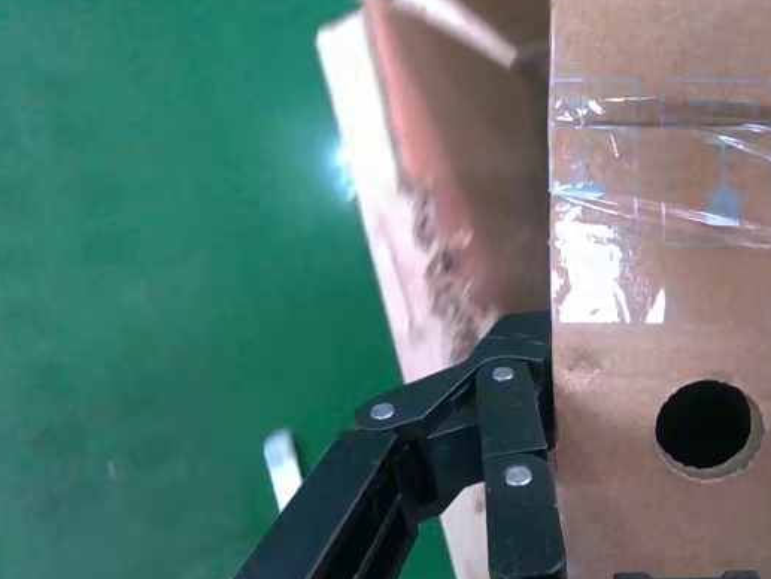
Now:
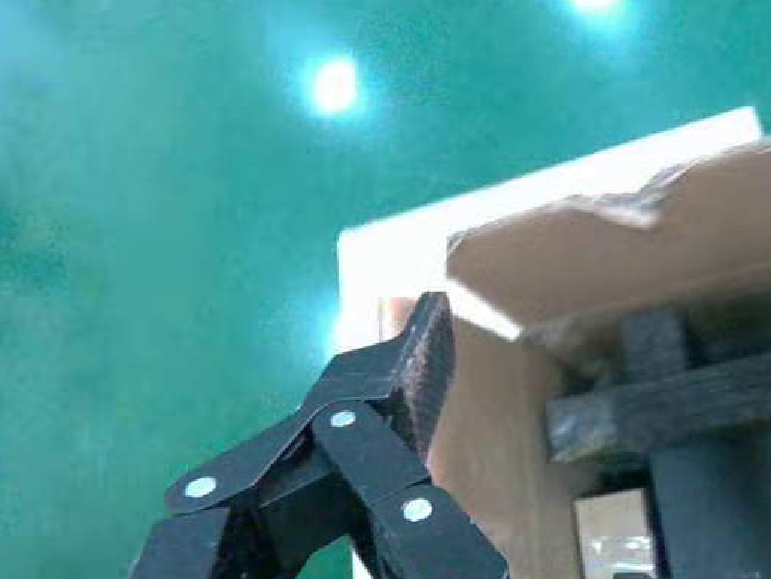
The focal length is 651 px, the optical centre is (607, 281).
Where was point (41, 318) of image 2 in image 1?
[80, 223]
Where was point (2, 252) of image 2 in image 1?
[23, 171]
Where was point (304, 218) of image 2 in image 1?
[293, 86]
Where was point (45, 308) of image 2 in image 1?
[80, 213]
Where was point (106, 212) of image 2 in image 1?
[107, 115]
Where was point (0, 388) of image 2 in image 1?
[66, 289]
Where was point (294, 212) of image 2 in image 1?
[282, 82]
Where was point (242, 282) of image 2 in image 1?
[251, 156]
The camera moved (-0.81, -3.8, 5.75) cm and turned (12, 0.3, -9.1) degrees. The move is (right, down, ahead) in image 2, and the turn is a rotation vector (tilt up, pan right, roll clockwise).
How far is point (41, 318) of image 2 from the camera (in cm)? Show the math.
In image 1: (80, 223)
Lens distortion: too large to triangulate
Depth ≈ 55.4 cm
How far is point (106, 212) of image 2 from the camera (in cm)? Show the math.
In image 1: (107, 115)
Lens distortion: small
Without the rotation = (107, 115) rotated by (-12, -0.3, 9.1) degrees = (144, 180)
Parallax in x = 144 - 106 = 38 px
Pixels from centre = 144 - 607 = -463 px
Depth = (focal length × move right - pixels from centre × move ahead) / parallax = (651 × (-0.81) - (-463) × 5.75) / 38 = (-527.31 - (-2662.25)) / 38 = 2134.94 / 38 = 56.2 cm
